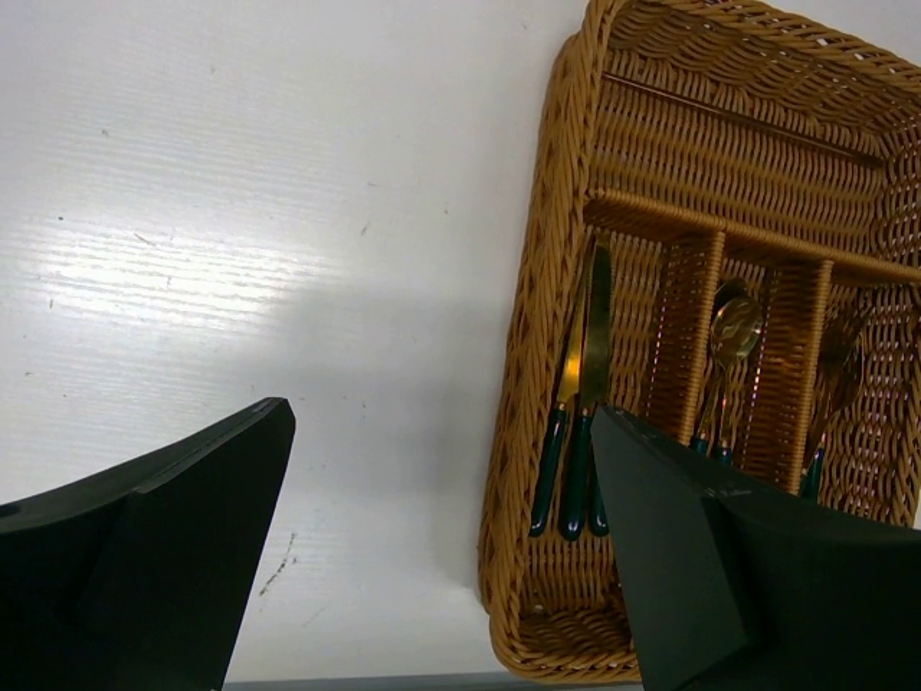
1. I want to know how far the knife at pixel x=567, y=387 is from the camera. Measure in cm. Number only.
35.3
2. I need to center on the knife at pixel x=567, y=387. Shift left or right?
right
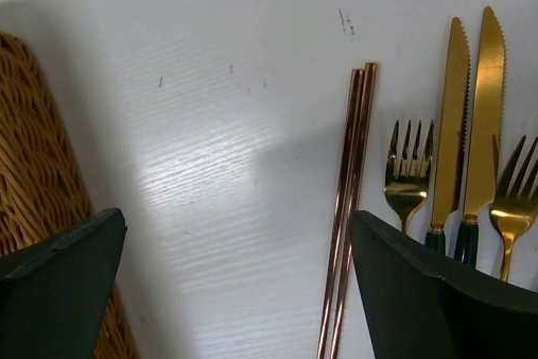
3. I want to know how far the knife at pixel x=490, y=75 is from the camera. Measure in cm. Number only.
22.1
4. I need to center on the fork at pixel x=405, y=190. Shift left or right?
right
